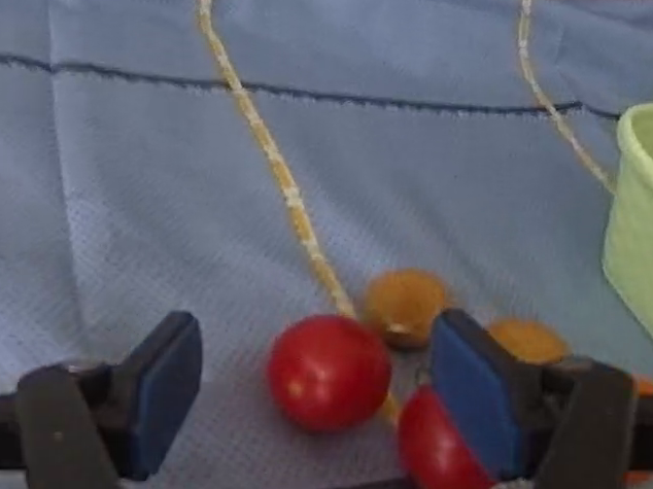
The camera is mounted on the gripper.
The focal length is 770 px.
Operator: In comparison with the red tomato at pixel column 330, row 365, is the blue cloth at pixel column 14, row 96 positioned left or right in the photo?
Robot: left
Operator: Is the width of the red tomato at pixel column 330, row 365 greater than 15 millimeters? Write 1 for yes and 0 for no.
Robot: 1
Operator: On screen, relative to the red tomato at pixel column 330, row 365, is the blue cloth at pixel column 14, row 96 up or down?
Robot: up
